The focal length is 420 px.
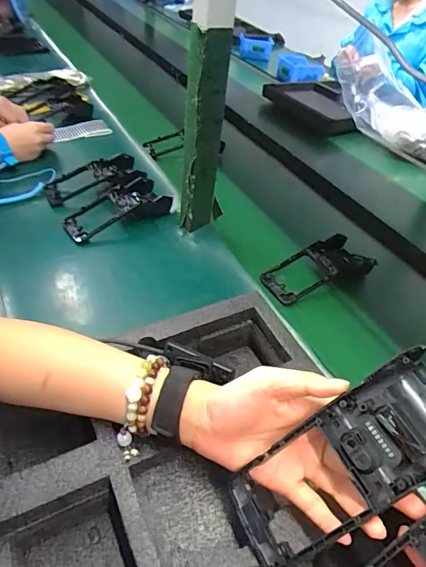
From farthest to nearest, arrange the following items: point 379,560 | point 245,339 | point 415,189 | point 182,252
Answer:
1. point 415,189
2. point 182,252
3. point 245,339
4. point 379,560

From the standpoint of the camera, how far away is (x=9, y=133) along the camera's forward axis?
85.1cm

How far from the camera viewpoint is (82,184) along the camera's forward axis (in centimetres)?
79.2

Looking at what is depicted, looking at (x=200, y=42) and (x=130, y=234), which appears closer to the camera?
(x=200, y=42)

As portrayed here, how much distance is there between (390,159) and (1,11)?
93.1cm

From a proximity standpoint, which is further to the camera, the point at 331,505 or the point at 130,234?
the point at 130,234

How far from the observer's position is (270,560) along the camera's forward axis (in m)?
0.296

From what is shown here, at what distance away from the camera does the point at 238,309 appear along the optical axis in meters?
0.484

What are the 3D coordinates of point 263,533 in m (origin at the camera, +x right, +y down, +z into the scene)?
(0.037, 0.182, 0.305)

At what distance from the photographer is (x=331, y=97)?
134.0 centimetres

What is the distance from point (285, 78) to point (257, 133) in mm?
526

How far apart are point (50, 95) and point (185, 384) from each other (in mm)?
1008

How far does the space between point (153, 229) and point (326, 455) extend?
507 mm

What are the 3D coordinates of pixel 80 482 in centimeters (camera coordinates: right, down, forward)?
(-10.7, 16.1, 33.9)

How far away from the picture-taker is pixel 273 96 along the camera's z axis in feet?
4.200

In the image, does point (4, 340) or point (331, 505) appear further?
point (4, 340)

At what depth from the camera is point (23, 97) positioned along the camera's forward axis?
114.4 cm

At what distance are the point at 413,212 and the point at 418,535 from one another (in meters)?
0.920

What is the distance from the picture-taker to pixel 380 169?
109.8 cm

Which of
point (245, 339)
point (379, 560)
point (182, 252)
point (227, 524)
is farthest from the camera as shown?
point (182, 252)

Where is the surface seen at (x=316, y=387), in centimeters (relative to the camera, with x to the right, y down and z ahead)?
(7.4, 7.5, 30.1)

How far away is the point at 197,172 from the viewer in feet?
2.160

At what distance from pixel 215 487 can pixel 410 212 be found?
90.1 cm
